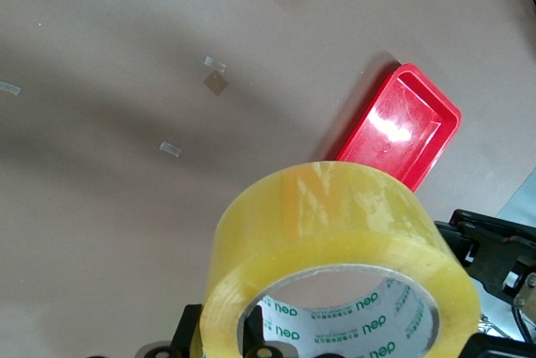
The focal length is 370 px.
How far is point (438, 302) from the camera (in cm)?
13.2
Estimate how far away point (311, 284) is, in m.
0.79
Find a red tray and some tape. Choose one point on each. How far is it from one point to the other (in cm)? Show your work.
Red tray: pixel (410, 122), depth ~ 74.0 cm
Tape: pixel (316, 225), depth ~ 11.9 cm
Difference across the image ~ 34.6 cm
Depth difference = 74.0 - 11.9 = 62.1 cm
Straight-line distance = sqrt(difference across the image**2 + depth difference**2) = sqrt(34.6**2 + 62.1**2) = 71.1 cm
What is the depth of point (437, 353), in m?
0.15
